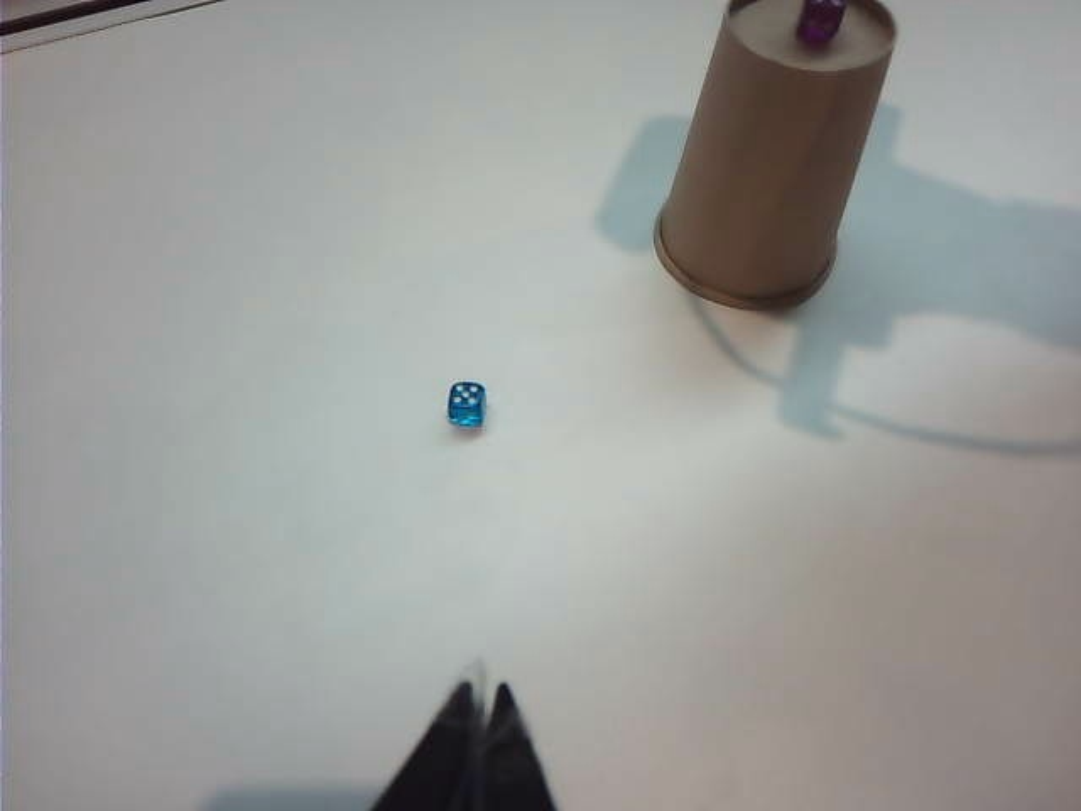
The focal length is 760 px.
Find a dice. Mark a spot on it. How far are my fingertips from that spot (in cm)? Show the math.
Where the fingertips would meet: at (479, 715), depth ≈ 9.5 cm
Dice: at (467, 396), depth ≈ 26.0 cm
Ahead = object depth - fingertip depth = 26.0 - 9.5 = 16.5 cm
Right of the fingertips ≈ -2.1 cm
Down from the fingertips ≈ -4.2 cm
Distance = √(ahead² + right² + down²) = √(16.5² + (-2.1)² + (-4.2)²) = 17.2 cm
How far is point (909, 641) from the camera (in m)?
0.23
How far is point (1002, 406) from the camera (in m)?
0.27
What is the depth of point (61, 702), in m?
0.22
